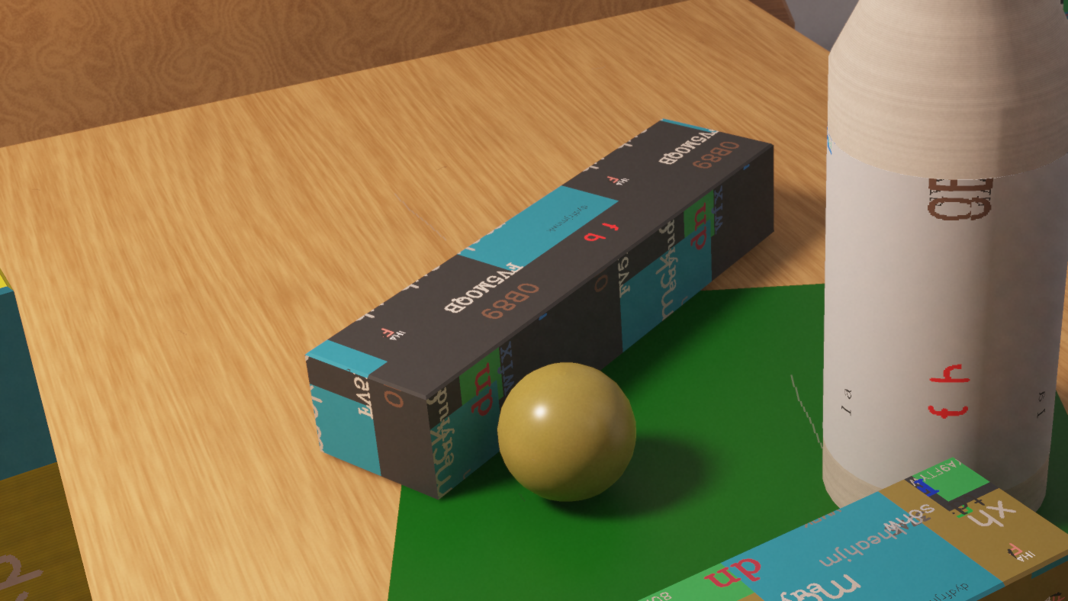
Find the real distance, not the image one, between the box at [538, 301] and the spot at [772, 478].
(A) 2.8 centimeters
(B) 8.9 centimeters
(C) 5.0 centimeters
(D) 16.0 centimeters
(B)
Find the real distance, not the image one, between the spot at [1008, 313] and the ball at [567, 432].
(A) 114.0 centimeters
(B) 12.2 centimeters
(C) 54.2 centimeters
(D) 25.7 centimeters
(B)
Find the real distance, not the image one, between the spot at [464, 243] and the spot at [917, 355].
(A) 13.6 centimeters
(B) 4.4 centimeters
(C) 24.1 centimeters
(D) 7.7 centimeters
(C)
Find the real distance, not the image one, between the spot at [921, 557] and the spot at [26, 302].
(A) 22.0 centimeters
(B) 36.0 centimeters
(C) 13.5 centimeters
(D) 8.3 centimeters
(B)
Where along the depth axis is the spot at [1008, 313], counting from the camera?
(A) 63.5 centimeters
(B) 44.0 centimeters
(B)
